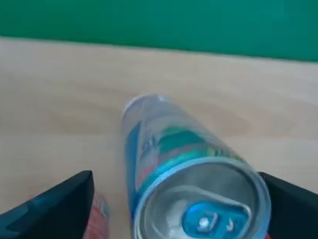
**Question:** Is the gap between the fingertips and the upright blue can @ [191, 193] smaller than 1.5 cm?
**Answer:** nope

